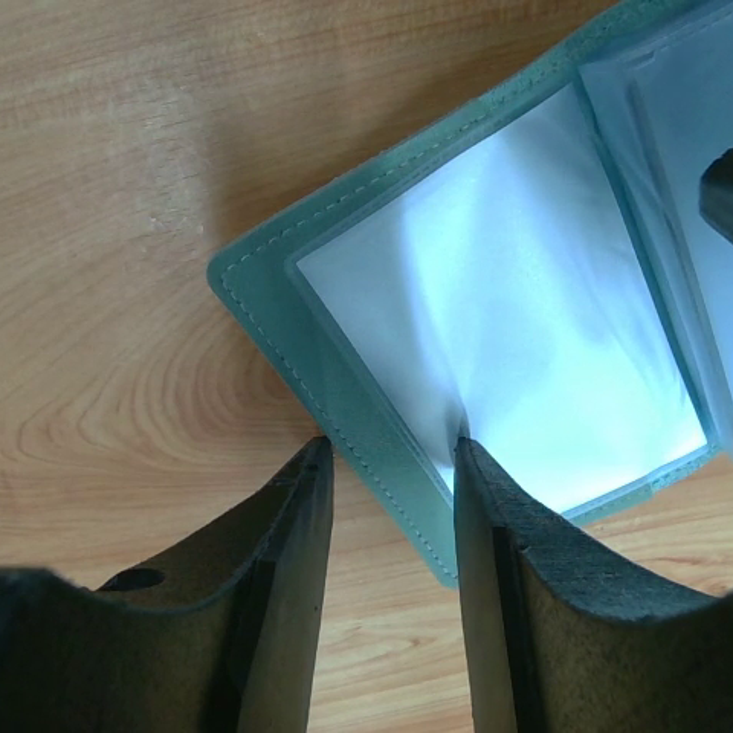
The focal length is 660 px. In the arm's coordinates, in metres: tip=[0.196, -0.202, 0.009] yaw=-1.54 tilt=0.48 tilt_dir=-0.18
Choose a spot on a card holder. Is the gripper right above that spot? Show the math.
Card holder: pixel (501, 297)
Going straight down, the gripper lands at: (392, 450)
Offset right in the image ≈ 0.021 m
Offset up in the image ≈ 0.037 m
Image right, in the arm's axes = (cos(yaw), sin(yaw)) = (cos(-1.54), sin(-1.54)) = (0.031, -1.000)
Image up, in the arm's axes = (-sin(yaw), cos(yaw)) = (1.000, 0.031)
Move = offset right · image right + offset up · image up = 0.021 · (0.031, -1.000) + 0.037 · (1.000, 0.031) = (0.038, -0.020) m
Goal = tip + move = (0.196, -0.202) + (0.038, -0.020) = (0.234, -0.222) m
Distance to move = √(0.038² + (-0.020)²) = 0.043 m
Lined up (within 0.02 m)? 0.043 ≥ 0.02, so no
